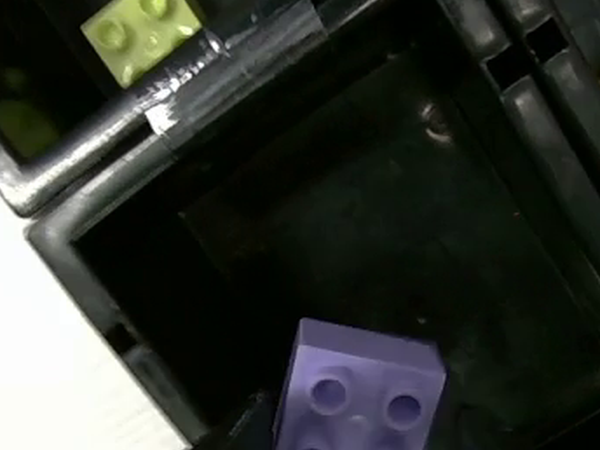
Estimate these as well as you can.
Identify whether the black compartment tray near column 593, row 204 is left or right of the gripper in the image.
Right.
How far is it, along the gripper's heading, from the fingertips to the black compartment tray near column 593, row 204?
0.039 metres.
